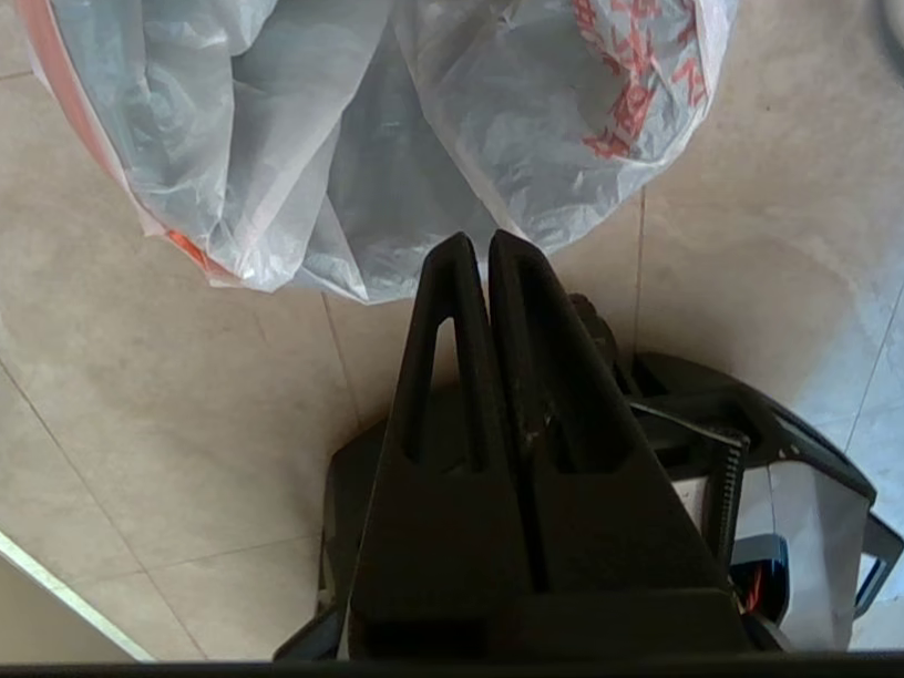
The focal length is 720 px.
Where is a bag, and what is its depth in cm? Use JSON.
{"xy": [396, 94], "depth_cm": 38.9}
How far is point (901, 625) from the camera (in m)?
1.28
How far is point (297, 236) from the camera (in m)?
0.31
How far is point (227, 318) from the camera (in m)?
0.68
